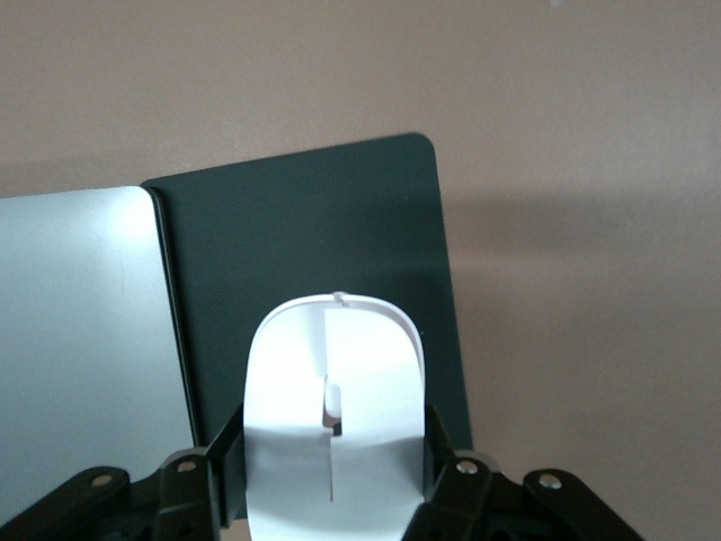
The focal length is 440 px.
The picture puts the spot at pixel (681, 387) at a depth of 0.244 metres.
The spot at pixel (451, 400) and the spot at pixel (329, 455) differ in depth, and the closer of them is the spot at pixel (329, 455).
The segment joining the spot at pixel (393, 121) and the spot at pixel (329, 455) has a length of 0.170 metres.
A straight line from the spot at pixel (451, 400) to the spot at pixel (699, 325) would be 0.142 metres long.
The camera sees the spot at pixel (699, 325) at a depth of 0.238 metres.
